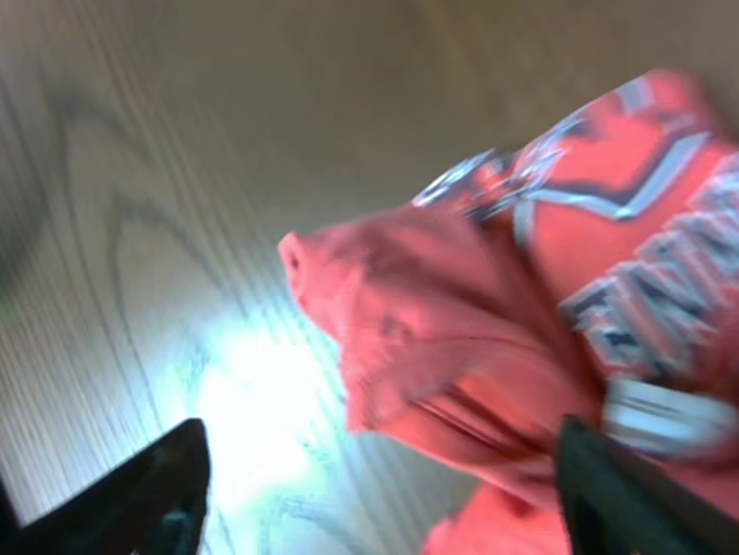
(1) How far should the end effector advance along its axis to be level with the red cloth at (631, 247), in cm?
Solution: Approx. 9 cm.
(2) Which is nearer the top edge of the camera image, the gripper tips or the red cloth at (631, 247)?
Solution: The red cloth at (631, 247).
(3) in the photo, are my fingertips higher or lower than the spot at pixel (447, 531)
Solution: Higher.
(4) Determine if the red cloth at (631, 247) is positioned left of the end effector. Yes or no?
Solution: no
